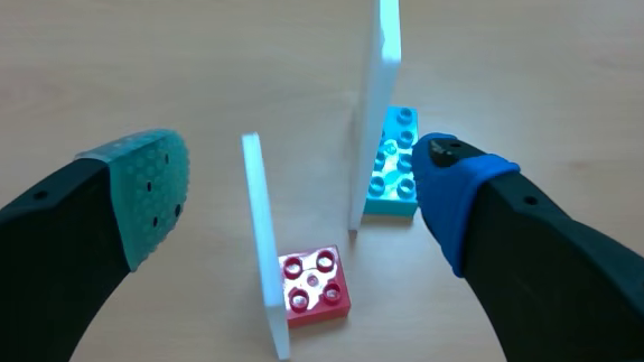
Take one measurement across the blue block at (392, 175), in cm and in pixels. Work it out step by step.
Physical size ≈ 6.6 cm
Edge pixels: (390, 214), (398, 107)
Apparent size = √((398 - 390)² + (214 - 107)²) = 107 px
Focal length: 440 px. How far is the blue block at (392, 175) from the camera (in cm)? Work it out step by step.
Depth = focal length × physical size / apparent size = 440 × 6.6 / 107 = 27.1 cm
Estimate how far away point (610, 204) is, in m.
0.271
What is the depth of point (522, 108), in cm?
30.7
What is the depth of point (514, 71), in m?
0.326
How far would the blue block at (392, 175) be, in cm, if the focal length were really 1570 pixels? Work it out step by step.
Depth = focal length × physical size / apparent size = 1570 × 6.6 / 107 = 96.8 cm
